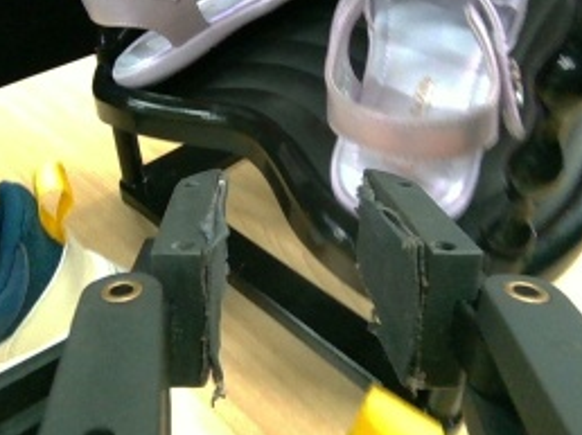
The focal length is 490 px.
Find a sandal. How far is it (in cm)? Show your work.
Position in the image: (436, 122)
Edge pixels: (328, 58), (515, 66)
Size in the image = √((515 - 328)² + (66 - 58)²) = 187 px
True size ≈ 5.9 cm
Depth = focal length · true size / size in the image = 490 · 5.9 / 187 = 15.5 cm
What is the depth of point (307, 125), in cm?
23.3
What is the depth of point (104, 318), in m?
0.066
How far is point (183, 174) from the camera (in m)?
0.371
